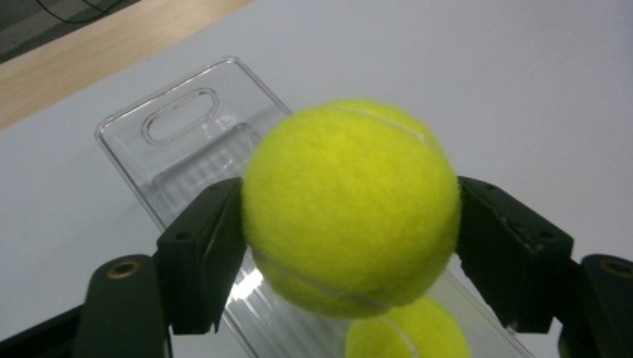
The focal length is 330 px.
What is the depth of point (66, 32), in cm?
114.2
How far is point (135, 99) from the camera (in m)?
0.284
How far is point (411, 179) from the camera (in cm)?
6.9
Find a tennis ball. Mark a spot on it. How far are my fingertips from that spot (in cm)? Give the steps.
Where the fingertips would meet: pixel (344, 200), depth ≈ 11.4 cm
Tennis ball: pixel (350, 191), depth ≈ 6.7 cm
Forward = object depth - fingertip depth = 6.7 - 11.4 = -4.7 cm
Right of the fingertips ≈ -0.3 cm
Down from the fingertips ≈ -0.5 cm
Distance = sqrt(forward^2 + right^2 + down^2) = sqrt((-4.7)^2 + (-0.3)^2 + (-0.5)^2) = 4.7 cm
